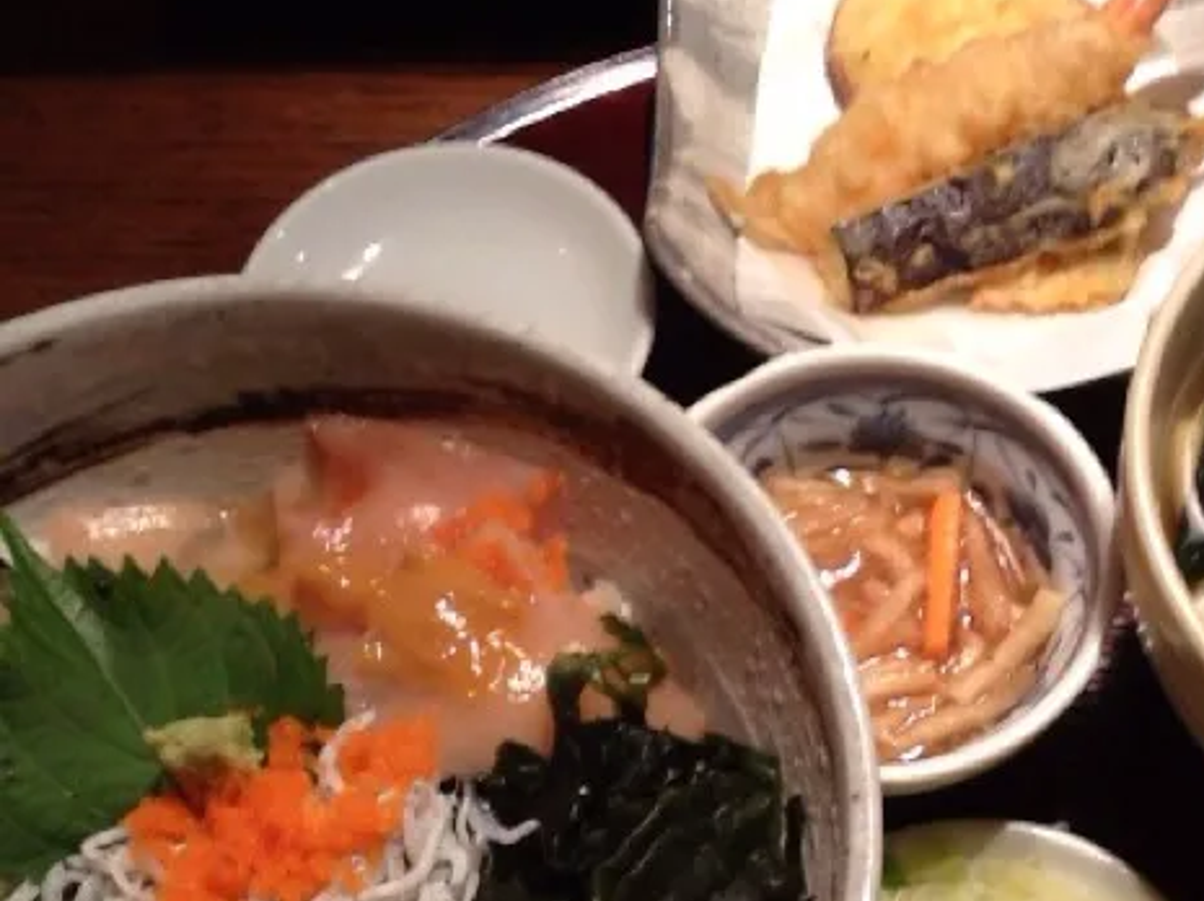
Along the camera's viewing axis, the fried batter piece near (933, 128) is 65.3 centimeters out.
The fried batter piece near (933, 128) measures 2.5 centimeters across.
